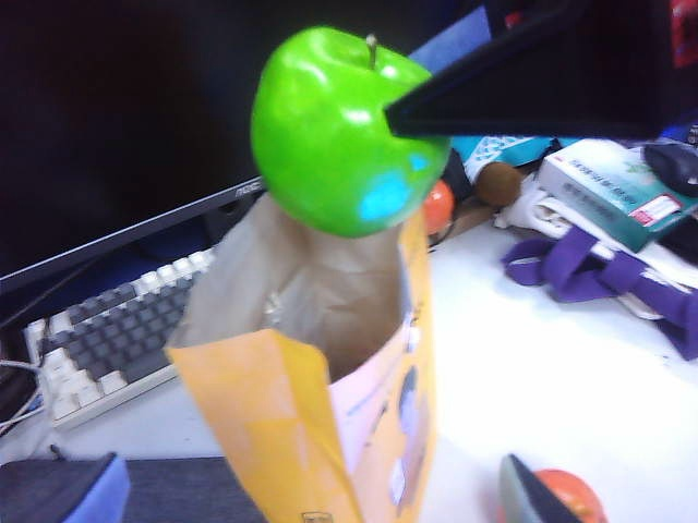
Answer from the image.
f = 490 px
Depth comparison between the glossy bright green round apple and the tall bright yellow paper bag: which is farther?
tall bright yellow paper bag

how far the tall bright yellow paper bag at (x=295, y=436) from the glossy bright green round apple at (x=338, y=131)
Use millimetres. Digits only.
160

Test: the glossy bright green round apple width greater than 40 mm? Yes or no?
yes

